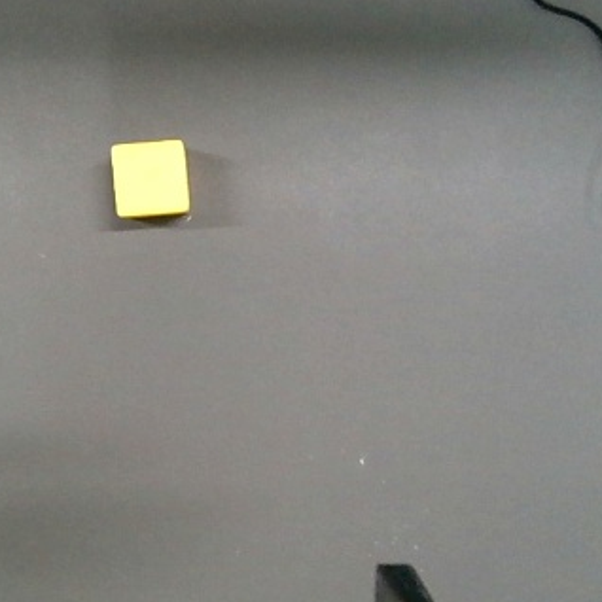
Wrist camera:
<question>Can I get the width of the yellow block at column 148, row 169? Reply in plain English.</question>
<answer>The estimated width of the yellow block at column 148, row 169 is 5.1 cm.</answer>
